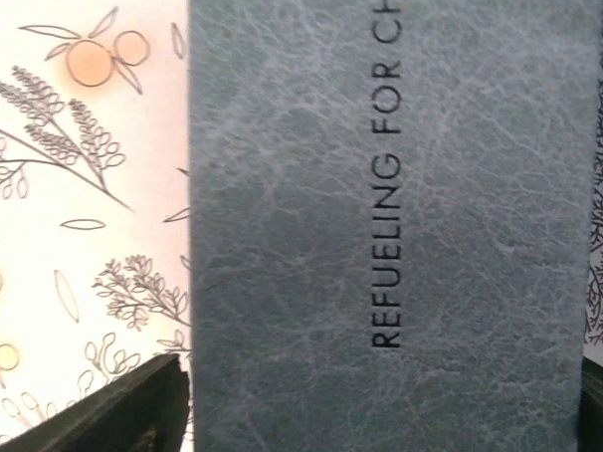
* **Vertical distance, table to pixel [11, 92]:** 0 in
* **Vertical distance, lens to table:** 4 in
